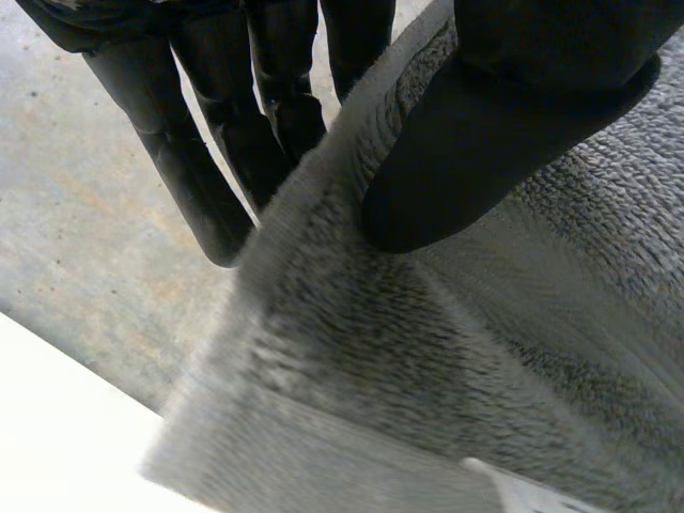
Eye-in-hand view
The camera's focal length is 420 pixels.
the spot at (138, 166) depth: 67.6 centimeters
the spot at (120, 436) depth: 65.6 centimeters
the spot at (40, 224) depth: 64.9 centimeters
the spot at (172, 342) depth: 70.9 centimeters
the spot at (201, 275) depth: 71.2 centimeters
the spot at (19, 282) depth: 64.8 centimeters
